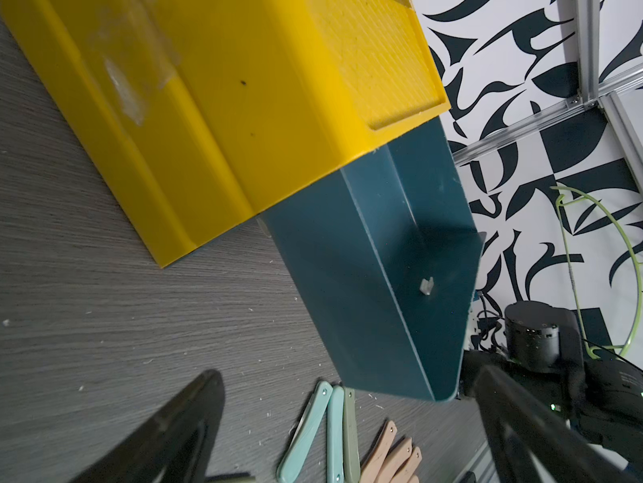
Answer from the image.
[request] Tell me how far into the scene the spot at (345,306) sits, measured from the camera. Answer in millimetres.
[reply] Roughly 136 mm from the viewpoint.
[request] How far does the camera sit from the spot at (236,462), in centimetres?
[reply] 25.7 cm from the camera.
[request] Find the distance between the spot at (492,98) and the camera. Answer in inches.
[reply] Roughly 25.0 in.
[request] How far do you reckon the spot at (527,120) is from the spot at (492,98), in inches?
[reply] Just about 6.3 in.
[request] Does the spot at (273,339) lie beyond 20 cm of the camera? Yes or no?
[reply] yes
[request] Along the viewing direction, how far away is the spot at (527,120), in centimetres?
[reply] Its depth is about 69.9 cm.
